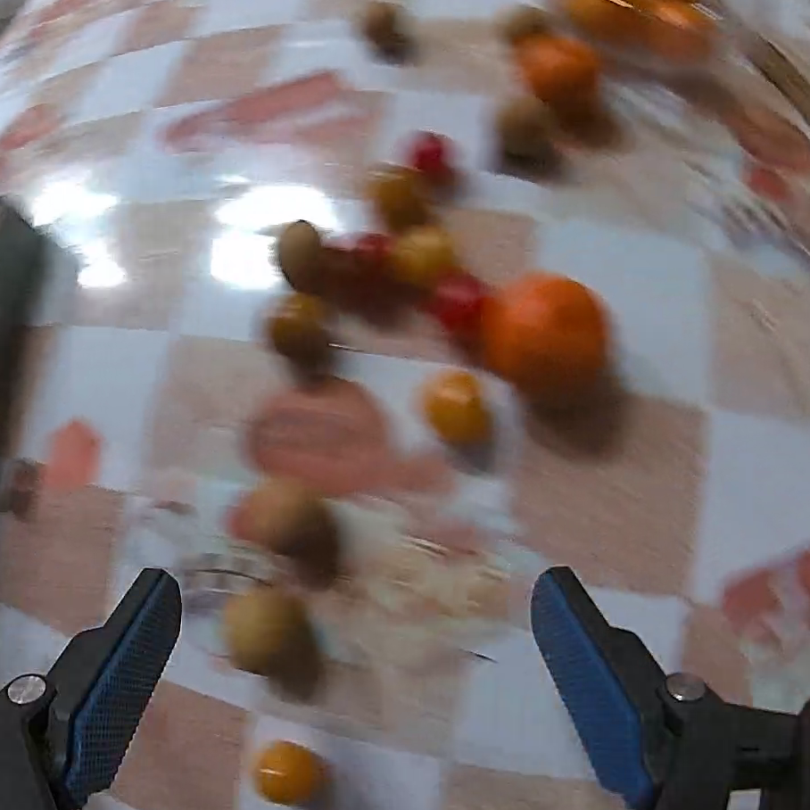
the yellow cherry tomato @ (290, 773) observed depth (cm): 15
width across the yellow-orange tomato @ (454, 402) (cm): 2
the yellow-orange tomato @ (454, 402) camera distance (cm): 16
